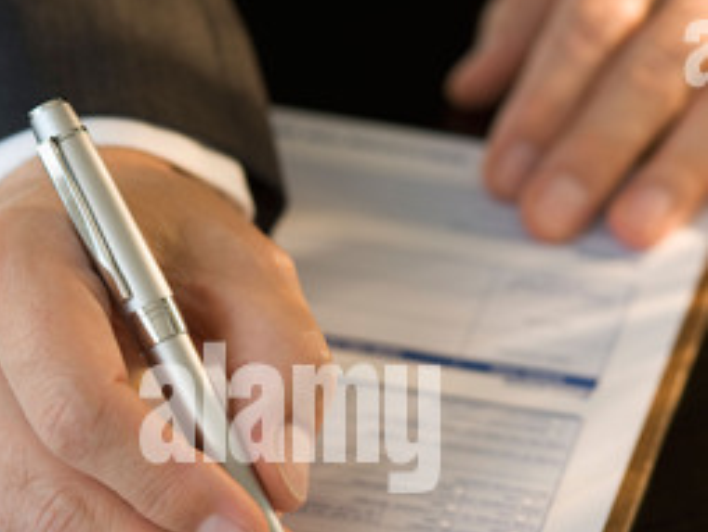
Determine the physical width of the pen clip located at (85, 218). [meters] roughly 0.004 meters
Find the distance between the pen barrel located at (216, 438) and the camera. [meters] roughly 0.563 meters
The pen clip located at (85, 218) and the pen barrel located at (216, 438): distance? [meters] roughly 0.054 meters
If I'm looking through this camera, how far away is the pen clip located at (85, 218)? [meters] roughly 0.568 meters
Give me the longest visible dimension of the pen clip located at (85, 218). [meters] roughly 0.038 meters
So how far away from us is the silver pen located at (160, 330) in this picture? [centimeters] roughly 56.3 centimeters
